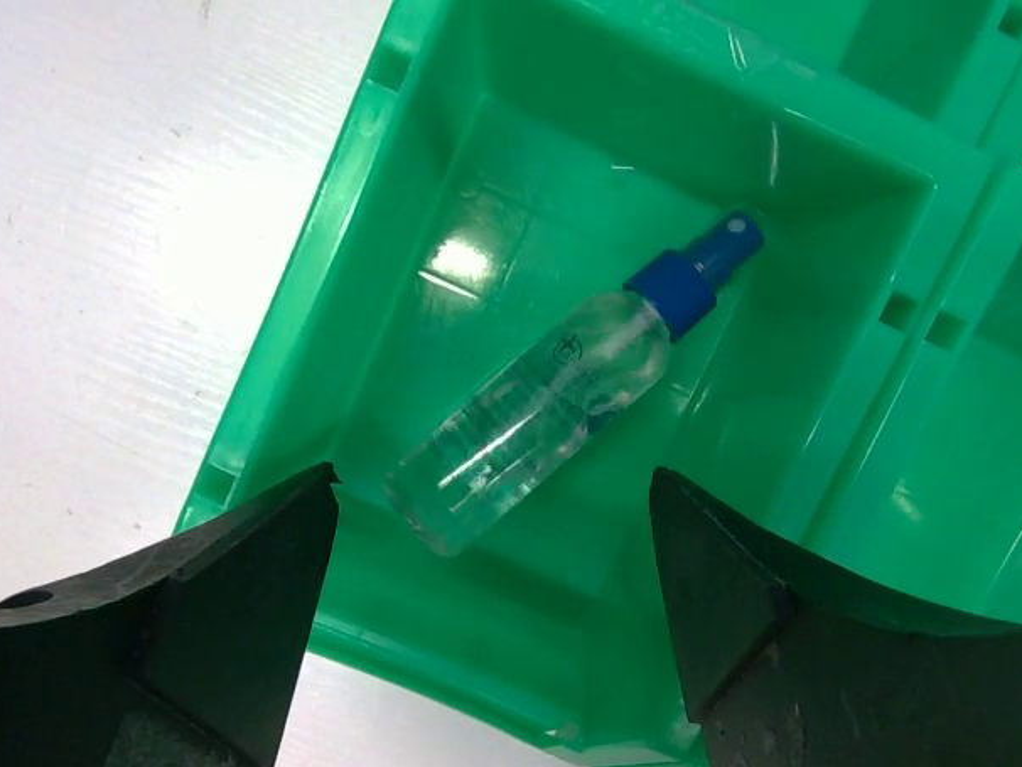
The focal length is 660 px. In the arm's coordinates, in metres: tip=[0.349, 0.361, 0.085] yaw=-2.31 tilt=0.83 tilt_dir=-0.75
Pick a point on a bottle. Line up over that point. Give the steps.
Bottle: at (528, 420)
Spot straight below the gripper: (493, 467)
Offset right in the picture: about 0.009 m
Offset up in the picture: about 0.012 m
Picture right, in the arm's axes = (cos(yaw), sin(yaw)) = (cos(-2.31), sin(-2.31)) = (-0.674, -0.739)
Picture up, in the arm's axes = (-sin(yaw), cos(yaw)) = (0.739, -0.674)
Move = offset right * picture right + offset up * picture up = 0.009 * (-0.674, -0.739) + 0.012 * (0.739, -0.674) = (0.003, -0.015) m
Goal = tip + move = (0.349, 0.361) + (0.003, -0.015) = (0.352, 0.346) m
Length of the move = sqrt(0.003^2 + (-0.015)^2) = 0.015 m
Lined up already (within 0.02 m)? 0.015 < 0.02, so yes
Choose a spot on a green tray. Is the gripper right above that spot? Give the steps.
Green tray: at (532, 144)
Spot straight below the gripper: (493, 467)
Offset right in the picture: about 0.010 m
Offset up in the picture: about 0.094 m
Picture right, in the arm's axes = (cos(yaw), sin(yaw)) = (cos(-2.31), sin(-2.31)) = (-0.674, -0.739)
Picture up, in the arm's axes = (-sin(yaw), cos(yaw)) = (0.739, -0.674)
Move = offset right * picture right + offset up * picture up = 0.010 * (-0.674, -0.739) + 0.094 * (0.739, -0.674) = (0.063, -0.071) m
Goal = tip + move = (0.349, 0.361) + (0.063, -0.071) = (0.412, 0.290) m
Length of the move = sqrt(0.063^2 + (-0.071)^2) = 0.095 m
Lined up (within 0.02 m)? 0.095 >= 0.02, so no
